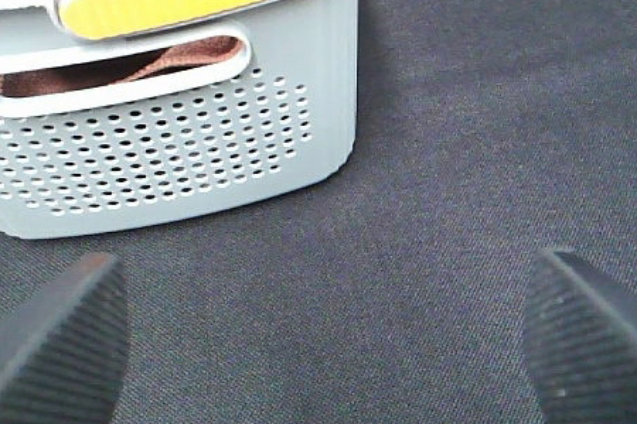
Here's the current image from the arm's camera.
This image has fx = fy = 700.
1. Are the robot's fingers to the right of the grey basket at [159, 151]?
Yes.
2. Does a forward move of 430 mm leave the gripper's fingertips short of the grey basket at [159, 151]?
No.
